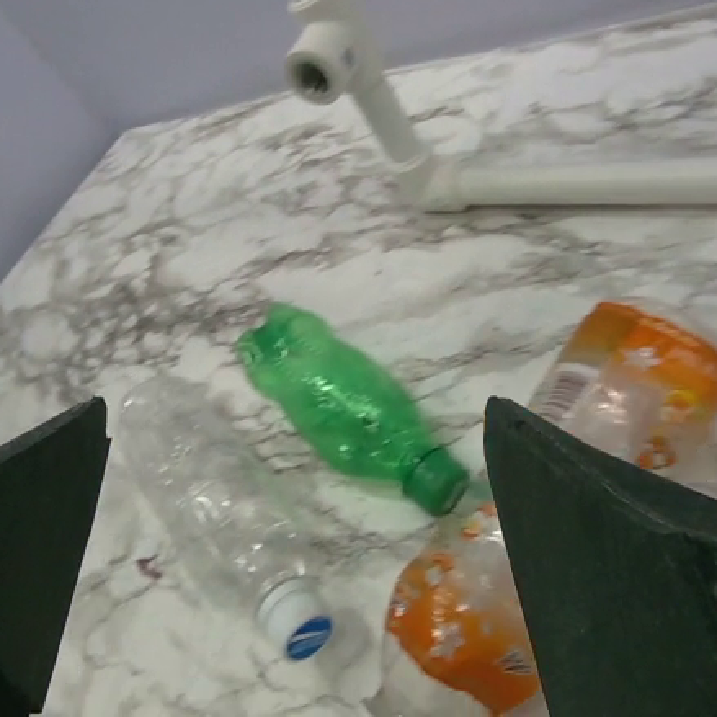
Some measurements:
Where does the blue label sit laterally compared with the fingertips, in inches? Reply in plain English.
Relative to the jaws, the side-to-side position of the blue label is 0.1 in to the right.
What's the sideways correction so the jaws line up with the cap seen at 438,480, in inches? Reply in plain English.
The off-center distance of the cap seen at 438,480 from the gripper centerline is 2.5 in to the right.
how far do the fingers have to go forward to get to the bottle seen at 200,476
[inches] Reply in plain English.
The forward offset of the bottle seen at 200,476 from the gripper's fingertips along the tool axis is 4.8 in.
